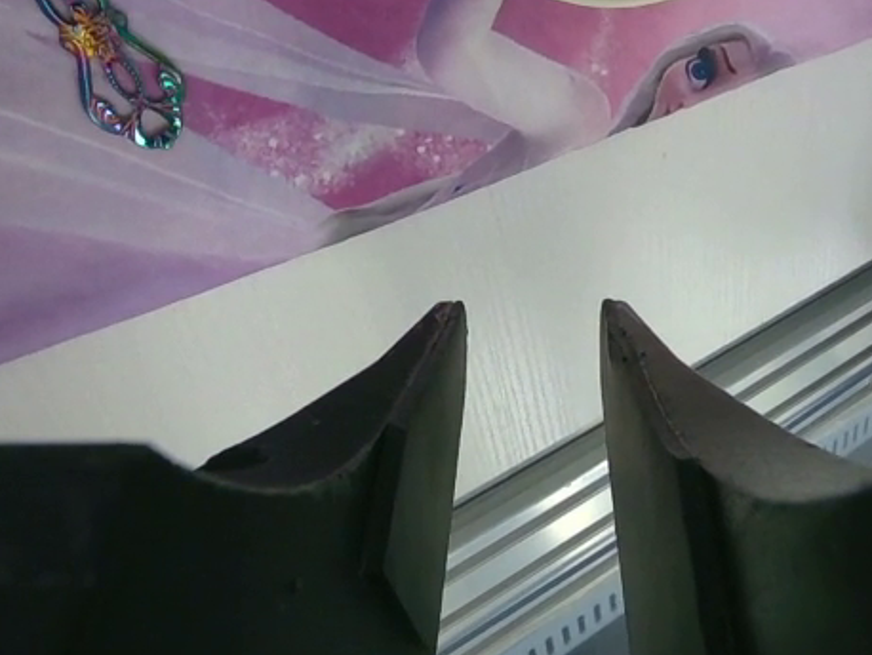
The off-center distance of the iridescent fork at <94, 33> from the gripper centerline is 11.3 cm to the left.
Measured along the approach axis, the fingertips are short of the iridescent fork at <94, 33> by 7.8 cm.
